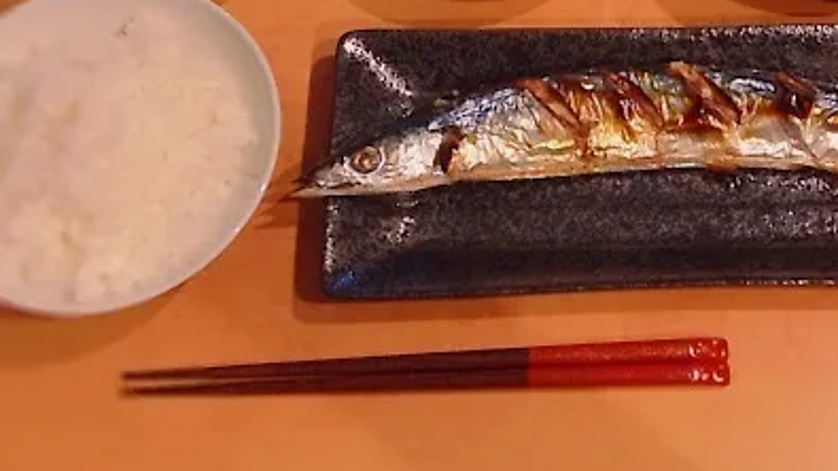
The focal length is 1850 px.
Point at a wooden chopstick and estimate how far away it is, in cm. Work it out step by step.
Position in the image: (461, 368)
Endpoints: (126, 380), (724, 359)
Span in the image = √((724 − 126)² + (380 − 359)²) = 598 px
Actual span ≈ 22.4 cm
Depth = focal length × actual span ÷ span in the image = 1850 × 22.4 ÷ 598 = 69.3 cm
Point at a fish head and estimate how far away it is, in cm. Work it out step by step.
Position in the image: (382, 168)
Endpoints: (295, 194), (440, 151)
Span in the image = √((440 − 295)² + (194 − 151)²) = 151 px
Actual span ≈ 5.7 cm
Depth = focal length × actual span ÷ span in the image = 1850 × 5.7 ÷ 151 = 69.8 cm
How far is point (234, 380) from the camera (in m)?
0.70
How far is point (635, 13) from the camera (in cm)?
77.6
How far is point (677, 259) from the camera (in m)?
0.71
